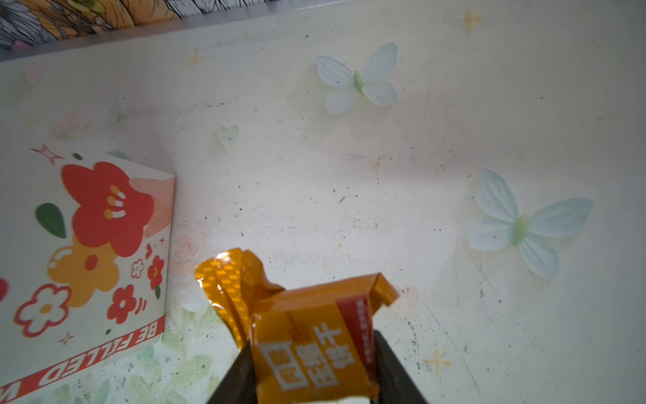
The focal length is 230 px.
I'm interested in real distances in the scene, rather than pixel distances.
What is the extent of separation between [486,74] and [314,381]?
34.1 centimetres

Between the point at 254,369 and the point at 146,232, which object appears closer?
the point at 254,369

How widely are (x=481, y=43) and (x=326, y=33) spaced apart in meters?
0.191

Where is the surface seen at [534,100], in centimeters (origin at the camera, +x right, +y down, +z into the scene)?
(24.0, -11.7, 25.0)

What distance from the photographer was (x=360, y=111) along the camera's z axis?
0.285 meters

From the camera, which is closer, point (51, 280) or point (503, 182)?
point (51, 280)

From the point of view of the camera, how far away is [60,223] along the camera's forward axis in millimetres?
174

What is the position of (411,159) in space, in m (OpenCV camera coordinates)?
(0.112, -0.060, 0.265)

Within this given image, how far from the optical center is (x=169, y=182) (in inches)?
12.06

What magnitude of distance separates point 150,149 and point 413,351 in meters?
0.430

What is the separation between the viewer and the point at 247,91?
1.052 ft

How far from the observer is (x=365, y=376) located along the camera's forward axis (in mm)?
68

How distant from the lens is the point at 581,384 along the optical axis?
0.693 ft

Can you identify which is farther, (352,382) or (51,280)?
(51,280)

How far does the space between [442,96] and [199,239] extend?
13.71 inches

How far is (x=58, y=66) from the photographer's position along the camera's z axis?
1.318 feet

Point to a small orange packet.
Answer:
(279, 297)

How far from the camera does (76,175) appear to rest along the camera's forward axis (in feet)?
0.628
